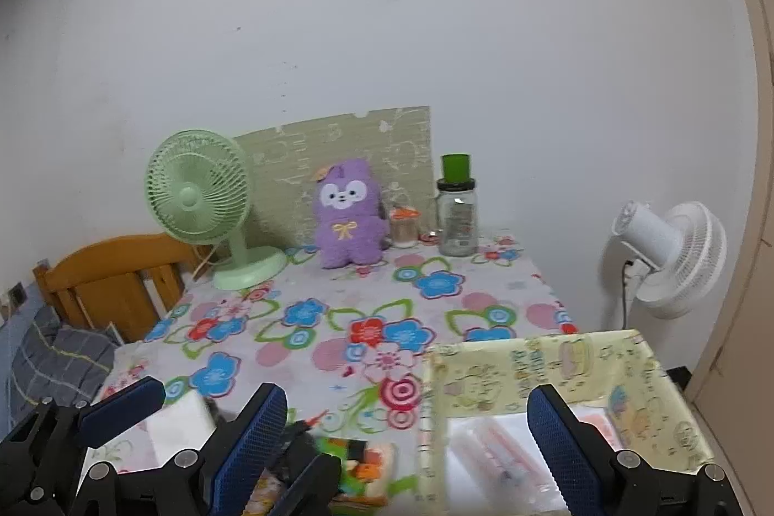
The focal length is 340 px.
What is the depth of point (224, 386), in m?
0.384
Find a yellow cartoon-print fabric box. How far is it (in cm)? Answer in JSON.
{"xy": [612, 370], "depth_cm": 26.9}
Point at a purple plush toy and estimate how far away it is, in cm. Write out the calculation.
Position in the image: (348, 233)
Edge pixels: (315, 215), (379, 209)
Apparent span = sqrt((379 - 315)**2 + (215 - 209)**2) = 64 px
Physical span ~ 12.5 cm
Depth = focal length * physical span / apparent span = 340 * 12.5 / 64 = 66.4 cm
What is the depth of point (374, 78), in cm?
58.5
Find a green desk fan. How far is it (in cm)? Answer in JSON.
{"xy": [195, 176], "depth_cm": 45.5}
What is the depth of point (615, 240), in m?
0.762
